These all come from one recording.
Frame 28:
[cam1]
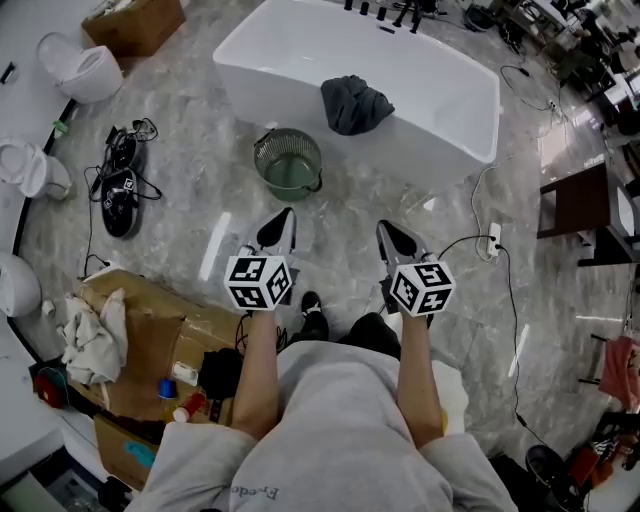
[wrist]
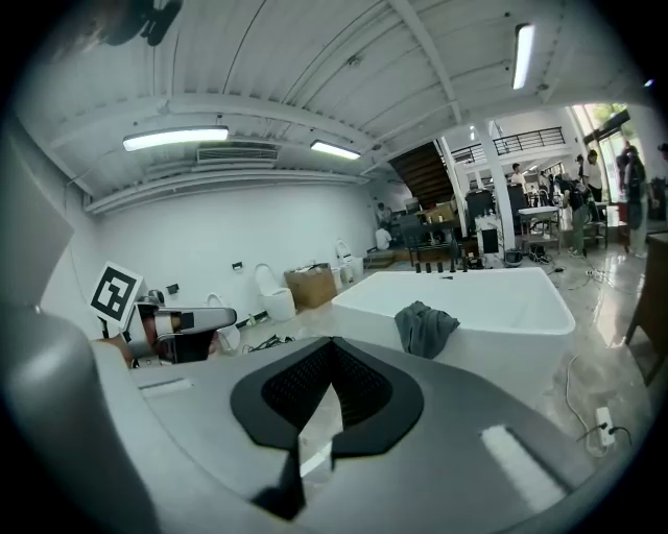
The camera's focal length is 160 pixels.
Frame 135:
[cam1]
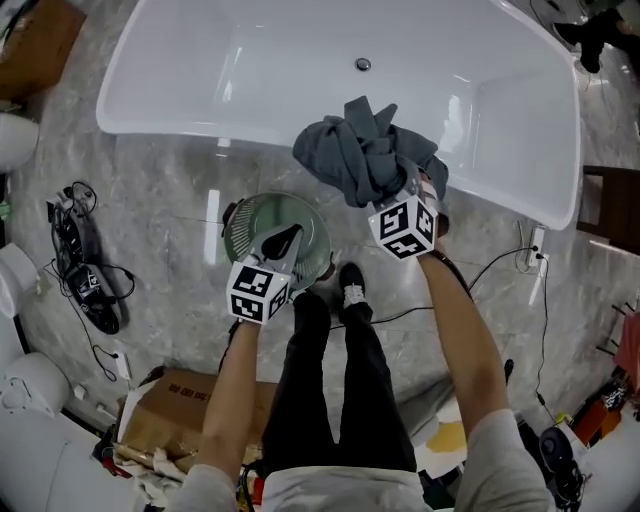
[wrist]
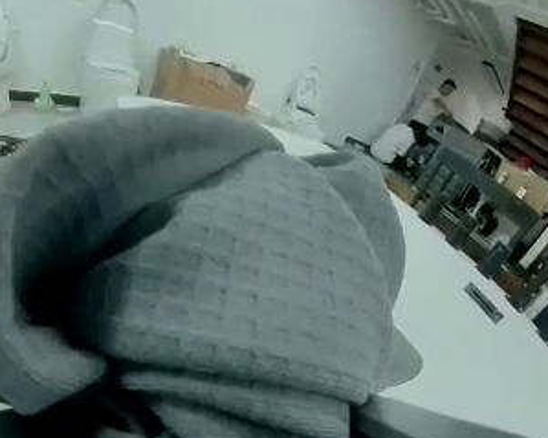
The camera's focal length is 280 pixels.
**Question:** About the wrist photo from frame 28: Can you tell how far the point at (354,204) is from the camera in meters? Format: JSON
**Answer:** {"result_m": 4.59}

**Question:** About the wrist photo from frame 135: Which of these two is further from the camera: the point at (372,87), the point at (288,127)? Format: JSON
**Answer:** {"result": "point at (372,87)"}

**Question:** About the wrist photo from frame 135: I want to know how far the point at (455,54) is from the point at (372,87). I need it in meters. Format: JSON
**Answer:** {"result_m": 2.03}

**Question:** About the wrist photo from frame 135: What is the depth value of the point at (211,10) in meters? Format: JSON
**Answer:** {"result_m": 2.14}

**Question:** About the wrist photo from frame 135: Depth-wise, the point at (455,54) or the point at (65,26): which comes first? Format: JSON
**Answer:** {"result": "point at (65,26)"}

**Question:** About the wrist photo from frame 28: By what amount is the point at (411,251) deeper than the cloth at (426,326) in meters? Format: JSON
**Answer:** {"result_m": 2.66}

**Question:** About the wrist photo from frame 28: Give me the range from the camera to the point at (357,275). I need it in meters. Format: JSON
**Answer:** {"result_m": 3.63}

